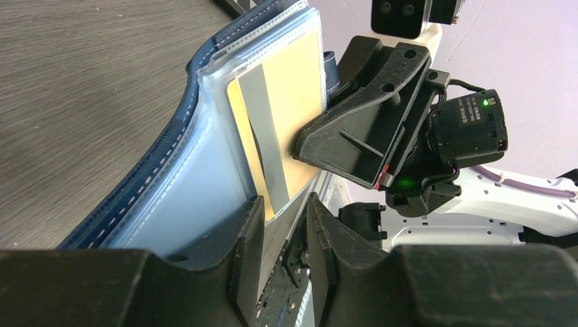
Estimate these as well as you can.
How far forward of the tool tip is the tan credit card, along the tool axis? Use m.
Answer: 0.022 meters
